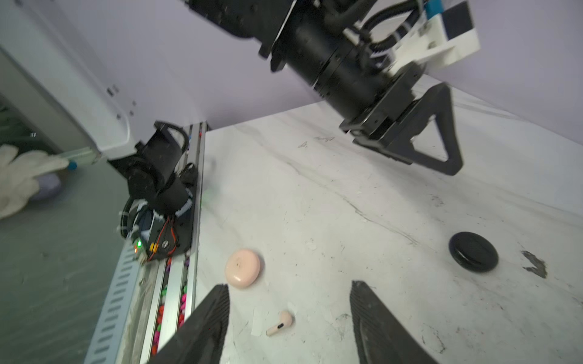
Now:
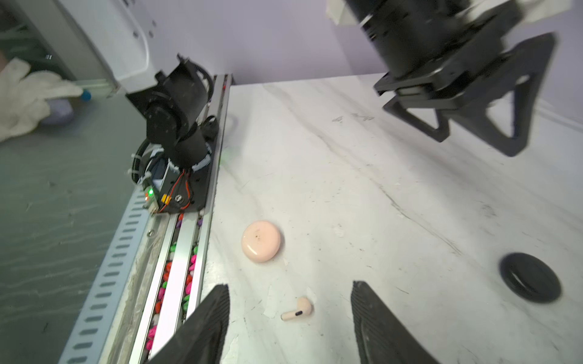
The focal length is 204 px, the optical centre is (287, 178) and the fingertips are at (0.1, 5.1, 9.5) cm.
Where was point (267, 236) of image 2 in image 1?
[247, 262]
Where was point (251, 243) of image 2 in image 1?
[234, 271]
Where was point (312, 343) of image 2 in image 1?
[296, 351]
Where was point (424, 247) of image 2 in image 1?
[386, 244]
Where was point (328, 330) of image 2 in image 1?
[309, 336]
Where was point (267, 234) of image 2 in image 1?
[247, 260]
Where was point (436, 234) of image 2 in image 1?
[395, 230]
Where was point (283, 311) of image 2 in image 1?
[267, 328]
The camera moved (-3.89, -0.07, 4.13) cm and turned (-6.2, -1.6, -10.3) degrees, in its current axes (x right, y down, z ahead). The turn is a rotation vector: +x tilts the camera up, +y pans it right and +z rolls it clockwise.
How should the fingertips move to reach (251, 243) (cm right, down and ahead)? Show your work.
In image 1: (234, 271)
Lens distortion: small
With the camera's turn undone = (234, 271) rotated by (6.2, 1.6, 10.3) degrees = (229, 235)
Parallax in x = 229 − 251 = -22 px
Pixels from centre = 229 − 287 = -58 px
Depth = (focal length × move right − pixels from centre × move ahead) / parallax = (204 × (-3.89) − (-58) × 4.13) / (-22) = (-793.56 − (-239.54)) / (-22) = -554.02 / (-22) = 25.2 cm
Right of the camera ≈ -4.5 cm
Down from the camera ≈ 7.5 cm
Offset = (right, down, depth) − fingertips = (-4.5, 7.5, 25.2) − (0.1, 5.1, 9.5) = (-4.6, 2.4, 15.7) cm
Between the fingers? no
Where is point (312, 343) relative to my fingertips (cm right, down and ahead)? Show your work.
In image 1: (296, 351)
Lens distortion: small
With the camera's turn undone = (296, 351) rotated by (6.2, 1.6, 10.3) degrees = (274, 316)
Parallax in x = 274 − 312 = -38 px
Pixels from centre = 274 − 287 = -13 px
Depth = (focal length × move right − pixels from centre × move ahead) / parallax = (204 × (-3.89) − (-13) × 4.13) / (-38) = (-793.56 − (-53.69)) / (-38) = -739.87 / (-38) = 19.5 cm
Right of the camera ≈ 2.4 cm
Down from the camera ≈ 14.8 cm
Offset = (right, down, depth) − fingertips = (2.4, 14.8, 19.5) − (0.1, 5.1, 9.5) = (2.3, 9.7, 10.0) cm
Between the fingers? no
